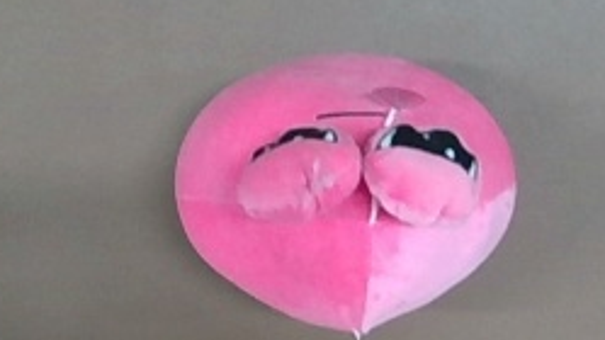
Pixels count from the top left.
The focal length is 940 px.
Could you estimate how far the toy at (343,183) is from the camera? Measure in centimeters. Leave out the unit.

41.3

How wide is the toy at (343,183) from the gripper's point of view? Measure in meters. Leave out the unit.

0.169

